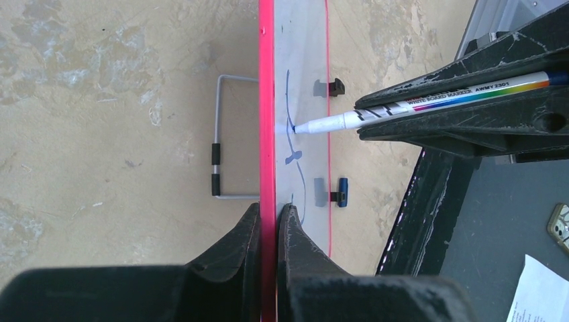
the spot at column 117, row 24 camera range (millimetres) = 320
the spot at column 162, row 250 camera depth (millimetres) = 327
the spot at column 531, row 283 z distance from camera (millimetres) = 553
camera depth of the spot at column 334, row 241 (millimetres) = 407
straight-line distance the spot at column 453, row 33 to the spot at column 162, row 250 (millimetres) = 582
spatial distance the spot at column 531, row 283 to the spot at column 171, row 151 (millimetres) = 691
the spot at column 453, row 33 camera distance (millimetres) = 512
